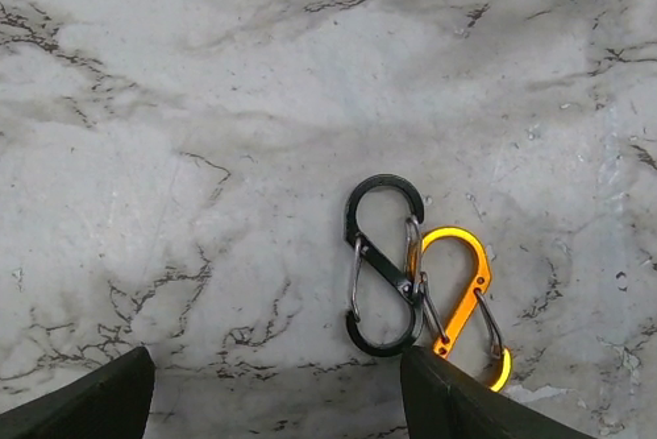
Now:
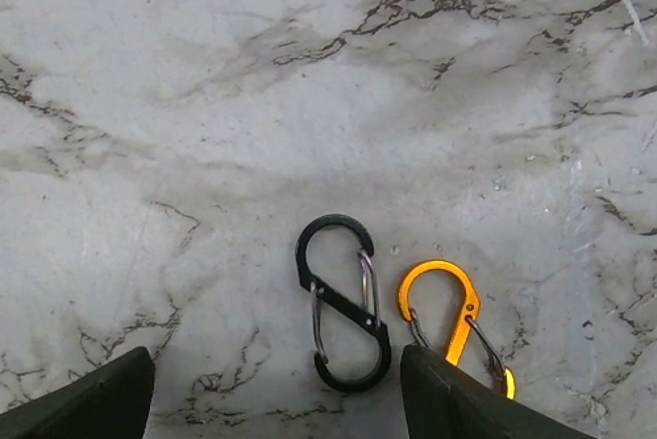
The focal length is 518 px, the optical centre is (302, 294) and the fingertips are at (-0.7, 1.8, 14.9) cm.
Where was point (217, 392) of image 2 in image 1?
[249, 345]
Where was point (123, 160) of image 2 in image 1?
[152, 110]
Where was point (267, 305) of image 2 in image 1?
[299, 256]
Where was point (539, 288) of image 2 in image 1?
[572, 238]
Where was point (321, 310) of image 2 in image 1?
[360, 270]
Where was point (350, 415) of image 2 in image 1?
[383, 368]
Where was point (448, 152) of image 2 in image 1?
[481, 100]
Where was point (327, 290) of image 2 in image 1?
[369, 248]
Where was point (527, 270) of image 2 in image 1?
[560, 221]
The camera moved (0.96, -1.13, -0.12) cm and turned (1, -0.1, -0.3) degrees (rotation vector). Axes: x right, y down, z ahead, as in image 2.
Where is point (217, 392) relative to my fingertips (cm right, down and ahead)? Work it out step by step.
Match in image 1: (249, 345)
Lens distortion: small
Without the rotation = (249, 345) rotated by (-1, 0.1, 0.3) degrees = (250, 354)
Shift in y = 354 - 392 = -38 px
Pixels from centre = 354 - 294 = 60 px
Depth = (focal length * move down - pixels from centre * move ahead) / shift = (518 * (-1.13) - 60 * (-0.12)) / (-38) = (-585.34 - (-7.2)) / (-38) = -578.14 / (-38) = 15.2 cm
Right of the camera = (x - centre x) * depth / focal length = (217 - 302) * 15.2 / 518 = -2.5 cm
Down from the camera = (y - centre y) * depth / focal length = (392 - 294) * 15.2 / 518 = 2.9 cm
Offset = (right, down, depth) - fingertips = (-2.5, 2.9, 15.2) - (-0.7, 1.8, 14.9) = (-1.8, 1.1, 0.3) cm
Is that point where the fingertips would close? yes
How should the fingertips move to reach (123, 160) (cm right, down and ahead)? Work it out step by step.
Match in image 1: (152, 110)
Lens distortion: small
Without the rotation = (152, 110) rotated by (-1, 0.1, 0.3) degrees = (155, 119)
Shift in y = 119 - 160 = -41 px
Pixels from centre = 119 - 294 = -175 px
Depth = (focal length * move down - pixels from centre * move ahead) / shift = (518 * (-1.13) - (-175) * (-0.12)) / (-41) = (-585.34 - 21) / (-41) = -606.34 / (-41) = 14.8 cm
Right of the camera = (x - centre x) * depth / focal length = (123 - 302) * 14.8 / 518 = -5.1 cm
Down from the camera = (y - centre y) * depth / focal length = (160 - 294) * 14.8 / 518 = -3.8 cm
Offset = (right, down, depth) - fingertips = (-5.1, -3.8, 14.8) - (-0.7, 1.8, 14.9) = (-4.4, -5.6, -0.1) cm
Is that point where the fingertips would close? no
